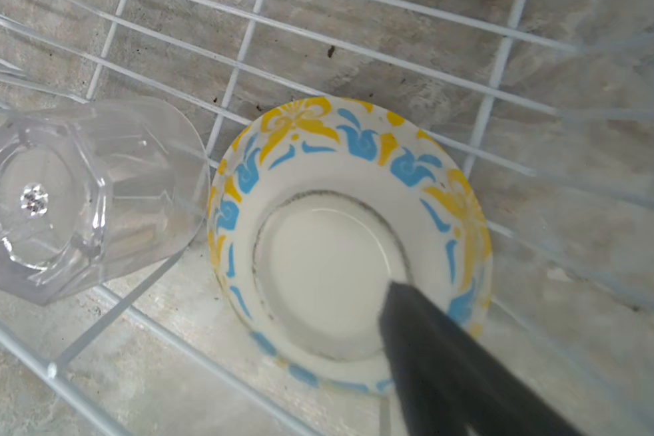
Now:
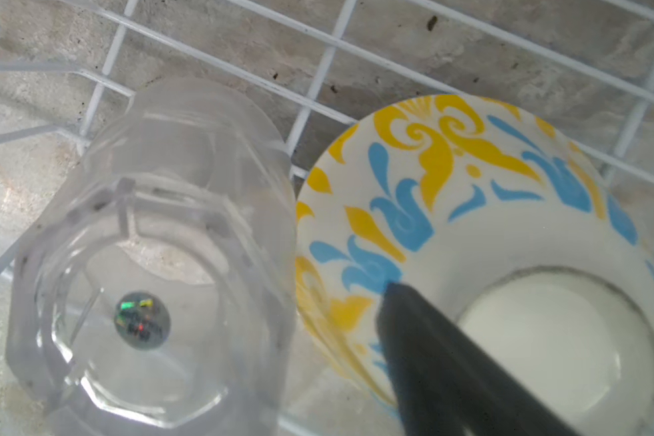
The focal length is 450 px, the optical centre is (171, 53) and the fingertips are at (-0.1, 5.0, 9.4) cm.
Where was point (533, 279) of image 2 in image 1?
[307, 200]
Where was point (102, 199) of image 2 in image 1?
[11, 121]
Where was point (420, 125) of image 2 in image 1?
[285, 117]
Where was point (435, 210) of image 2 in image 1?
[263, 164]
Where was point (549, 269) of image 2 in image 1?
[318, 192]
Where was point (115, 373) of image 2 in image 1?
[21, 238]
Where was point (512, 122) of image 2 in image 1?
[358, 113]
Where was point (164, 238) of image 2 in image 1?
[45, 147]
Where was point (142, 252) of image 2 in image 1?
[36, 157]
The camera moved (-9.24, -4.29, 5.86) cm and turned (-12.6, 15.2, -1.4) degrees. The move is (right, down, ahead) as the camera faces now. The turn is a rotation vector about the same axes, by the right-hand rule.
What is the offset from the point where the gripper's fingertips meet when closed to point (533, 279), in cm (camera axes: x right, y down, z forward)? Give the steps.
In image 1: (307, 200)
Lens distortion: small
Without the rotation = (307, 200) rotated by (12.6, -15.2, 1.4) degrees = (178, 94)
Disparity in x = 178 - 533 = -355 px
Pixels from centre = 178 - 171 = 7 px
Depth = (focal length · move right - pixels from centre · move ahead) / disparity = (450 · (-9.24) - 7 · 5.86) / (-355) = (-4158 - 41.02) / (-355) = -4199.02 / (-355) = 11.8 cm
Right of the camera ≈ 9.6 cm
Down from the camera ≈ 5.6 cm
Offset = (right, down, depth) - fingertips = (9.6, 5.6, 11.8) - (-0.1, 5.0, 9.4) = (9.7, 0.6, 2.4) cm
If I closed now, would that point be between the fingertips? no
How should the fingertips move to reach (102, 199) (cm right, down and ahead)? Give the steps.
In image 1: (11, 121)
Lens distortion: small
Without the rotation = (11, 121) rotated by (12.6, -15.2, 1.4) degrees = (-140, 17)
Disparity in x = -140 - 102 = -242 px
Pixels from centre = -140 - 171 = -311 px
Depth = (focal length · move right - pixels from centre · move ahead) / disparity = (450 · (-9.24) - (-311) · 5.86) / (-242) = (-4158 - (-1822.46)) / (-242) = -2335.54 / (-242) = 9.7 cm
Right of the camera ≈ -1.5 cm
Down from the camera ≈ 2.9 cm
Offset = (right, down, depth) - fingertips = (-1.5, 2.9, 9.7) - (-0.1, 5.0, 9.4) = (-1.4, -2.1, 0.3) cm
If I closed now, would that point be between the fingertips? maybe
